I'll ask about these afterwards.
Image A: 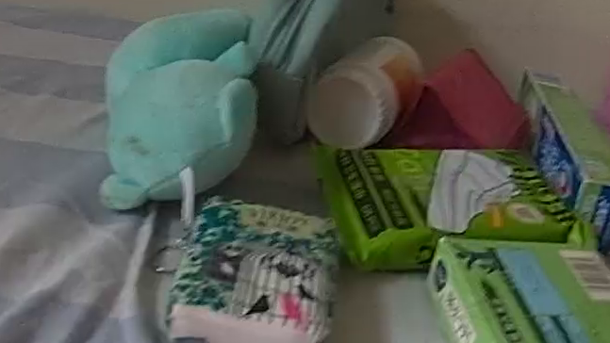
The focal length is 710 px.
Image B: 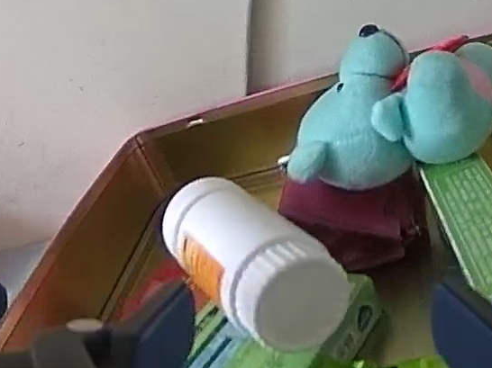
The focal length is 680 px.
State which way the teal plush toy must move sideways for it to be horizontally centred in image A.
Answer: right
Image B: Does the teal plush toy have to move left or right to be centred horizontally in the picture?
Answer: left
